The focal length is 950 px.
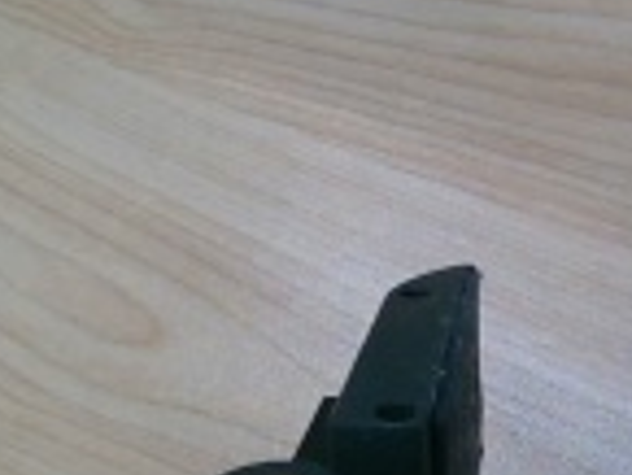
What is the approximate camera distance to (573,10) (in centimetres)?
19.0

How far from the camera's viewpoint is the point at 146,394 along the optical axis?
5.93 inches

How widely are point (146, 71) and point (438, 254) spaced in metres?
0.077

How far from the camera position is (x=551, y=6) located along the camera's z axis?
19.2 centimetres

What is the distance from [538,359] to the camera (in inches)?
5.45

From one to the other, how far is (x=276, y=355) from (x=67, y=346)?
0.109 ft

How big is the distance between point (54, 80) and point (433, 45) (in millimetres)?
74

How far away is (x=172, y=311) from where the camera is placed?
6.31 inches

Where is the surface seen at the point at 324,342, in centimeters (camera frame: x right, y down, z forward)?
(0.2, 1.6, 15.0)

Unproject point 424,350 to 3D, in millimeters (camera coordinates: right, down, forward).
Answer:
(10, 10, 83)

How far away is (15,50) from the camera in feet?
0.702

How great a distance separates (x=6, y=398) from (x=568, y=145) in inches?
3.91

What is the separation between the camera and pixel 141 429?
14.6 centimetres

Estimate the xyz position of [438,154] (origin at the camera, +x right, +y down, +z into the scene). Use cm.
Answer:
(2.2, -1.5, 17.1)

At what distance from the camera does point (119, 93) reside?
199mm

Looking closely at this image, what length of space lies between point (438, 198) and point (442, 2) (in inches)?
2.15

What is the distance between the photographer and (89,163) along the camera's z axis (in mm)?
187
